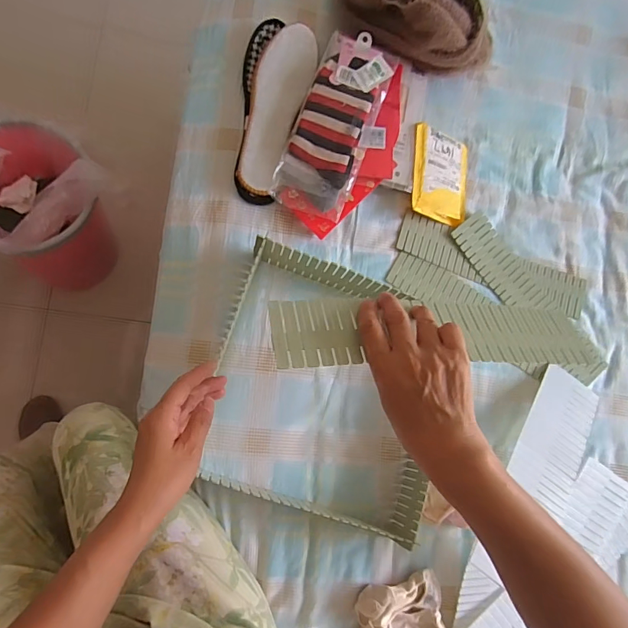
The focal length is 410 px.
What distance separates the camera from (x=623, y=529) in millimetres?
568

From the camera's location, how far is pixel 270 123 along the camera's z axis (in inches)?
24.11

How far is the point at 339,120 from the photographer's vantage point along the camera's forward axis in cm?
60.1

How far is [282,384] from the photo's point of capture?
1.784 ft

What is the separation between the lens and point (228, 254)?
1.909 feet

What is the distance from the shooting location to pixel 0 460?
506mm

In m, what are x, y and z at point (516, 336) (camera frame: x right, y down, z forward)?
(0.310, 0.041, 0.649)

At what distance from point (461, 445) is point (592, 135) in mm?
687

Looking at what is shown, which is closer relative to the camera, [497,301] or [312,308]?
[312,308]

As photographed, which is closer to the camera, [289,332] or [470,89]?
[289,332]

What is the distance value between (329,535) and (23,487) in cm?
41.4

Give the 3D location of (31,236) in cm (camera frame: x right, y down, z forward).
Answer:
(-49.9, -12.9, 72.8)

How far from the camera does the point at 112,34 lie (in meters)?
1.210

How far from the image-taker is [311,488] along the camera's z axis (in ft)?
1.712

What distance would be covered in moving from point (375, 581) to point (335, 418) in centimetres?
22.8

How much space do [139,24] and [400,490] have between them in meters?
1.357

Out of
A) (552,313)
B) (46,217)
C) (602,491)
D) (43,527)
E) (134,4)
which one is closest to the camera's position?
(43,527)

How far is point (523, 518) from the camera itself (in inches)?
11.21

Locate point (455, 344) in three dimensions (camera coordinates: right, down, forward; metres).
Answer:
(0.108, 0.026, 0.321)

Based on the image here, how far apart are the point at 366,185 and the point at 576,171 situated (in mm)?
378

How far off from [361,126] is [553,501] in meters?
0.556

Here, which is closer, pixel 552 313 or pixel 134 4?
pixel 552 313

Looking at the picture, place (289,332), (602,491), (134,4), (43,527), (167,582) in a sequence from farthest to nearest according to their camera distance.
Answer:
(134,4) > (602,491) > (43,527) > (167,582) > (289,332)
